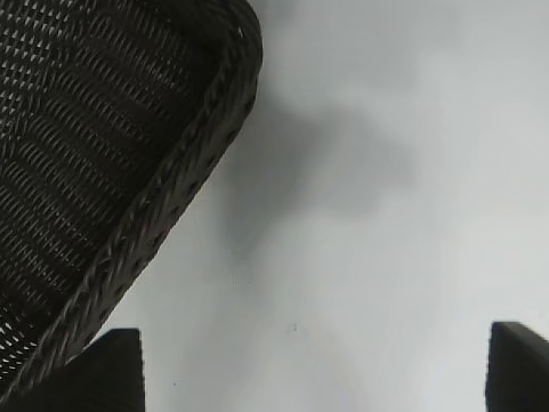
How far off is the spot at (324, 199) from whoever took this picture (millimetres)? Close to 349 millimetres.
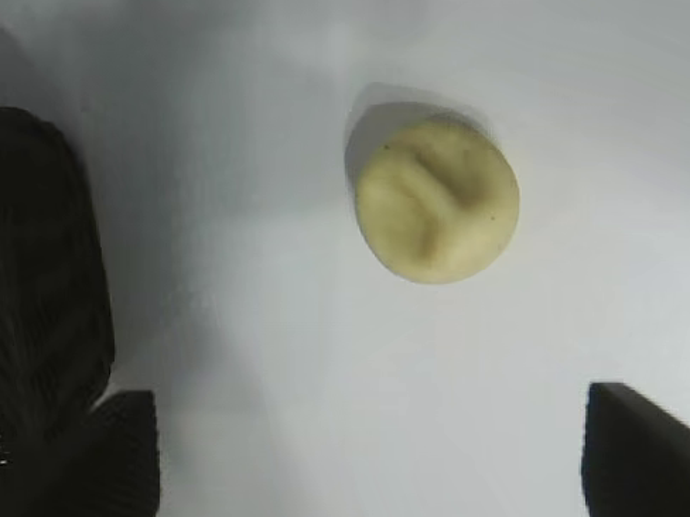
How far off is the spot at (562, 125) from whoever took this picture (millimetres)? Close to 252 millimetres.
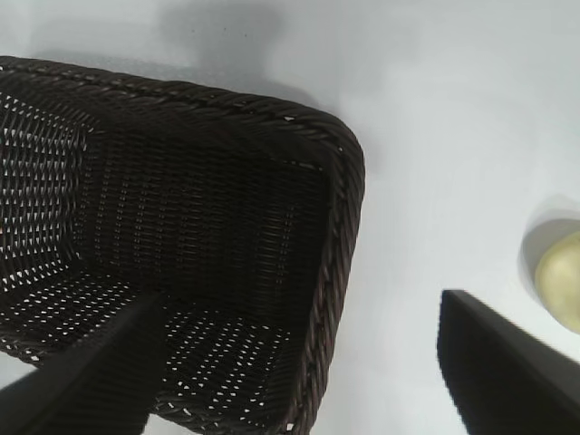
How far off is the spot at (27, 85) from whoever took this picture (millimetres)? Close to 313 millimetres.
